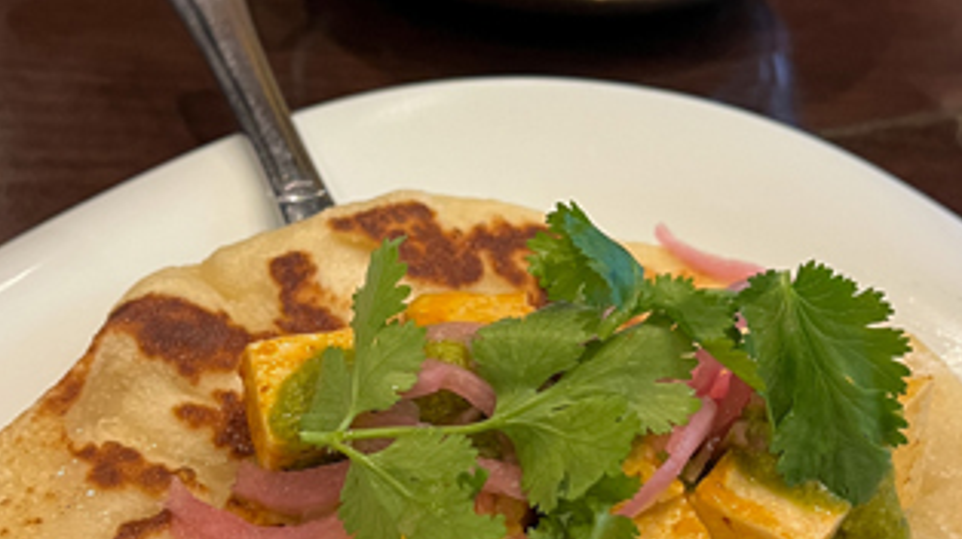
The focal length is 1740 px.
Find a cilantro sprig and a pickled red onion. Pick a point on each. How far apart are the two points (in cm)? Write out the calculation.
Cilantro sprig: pixel (589, 414), depth ≈ 26.2 cm
Pickled red onion: pixel (252, 537), depth ≈ 27.8 cm
Gap in the image plane ≈ 5.6 cm
Depth gap = 27.8 - 26.2 = 1.6 cm
Straight-line distance = √(gap in the image plane² + depth gap²) = √(5.6² + 1.6²) = 5.8 cm
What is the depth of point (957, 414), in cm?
31.0
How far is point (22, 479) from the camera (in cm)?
28.4
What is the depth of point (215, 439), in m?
0.300
